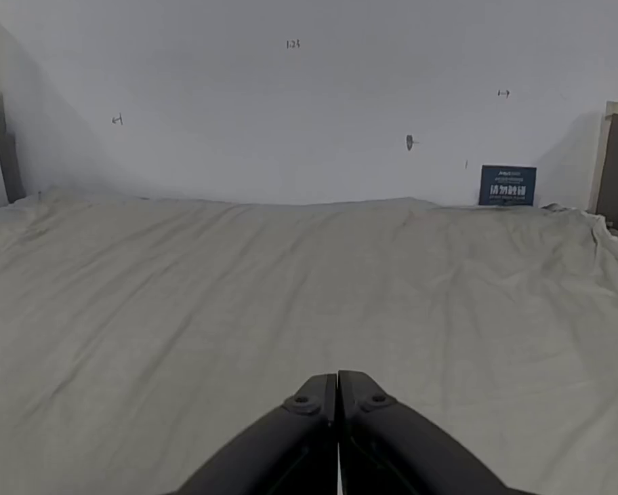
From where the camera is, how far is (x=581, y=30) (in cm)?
79.2

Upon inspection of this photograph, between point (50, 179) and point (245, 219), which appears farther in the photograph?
point (50, 179)

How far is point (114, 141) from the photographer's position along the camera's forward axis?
1.23m

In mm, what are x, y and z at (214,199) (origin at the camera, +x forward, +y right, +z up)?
(1238, -312, 155)

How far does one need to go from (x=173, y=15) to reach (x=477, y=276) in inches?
44.14

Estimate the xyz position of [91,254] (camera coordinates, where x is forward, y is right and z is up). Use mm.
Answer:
(807, -502, -26)

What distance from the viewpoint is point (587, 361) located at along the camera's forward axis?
1.401 ft

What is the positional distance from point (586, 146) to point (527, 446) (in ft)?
3.24

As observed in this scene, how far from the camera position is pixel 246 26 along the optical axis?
38.97 inches

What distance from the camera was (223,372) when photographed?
492 millimetres

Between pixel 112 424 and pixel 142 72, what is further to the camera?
pixel 142 72

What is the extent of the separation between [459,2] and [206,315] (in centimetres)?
99.0

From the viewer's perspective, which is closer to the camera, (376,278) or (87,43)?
(376,278)

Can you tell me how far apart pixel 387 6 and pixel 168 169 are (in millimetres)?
859

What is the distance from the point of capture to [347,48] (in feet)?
3.18

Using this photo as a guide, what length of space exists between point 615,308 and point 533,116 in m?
0.66

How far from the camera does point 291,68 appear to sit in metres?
1.02

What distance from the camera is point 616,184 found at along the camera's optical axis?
0.78 meters

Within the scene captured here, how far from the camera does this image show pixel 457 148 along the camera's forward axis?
40.33 inches

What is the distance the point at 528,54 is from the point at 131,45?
48.53 inches

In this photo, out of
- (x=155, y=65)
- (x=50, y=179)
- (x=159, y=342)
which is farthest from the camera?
(x=50, y=179)

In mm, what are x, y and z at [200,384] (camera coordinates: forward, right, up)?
(472, -142, -178)

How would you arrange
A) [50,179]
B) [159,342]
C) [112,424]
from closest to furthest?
[112,424]
[159,342]
[50,179]
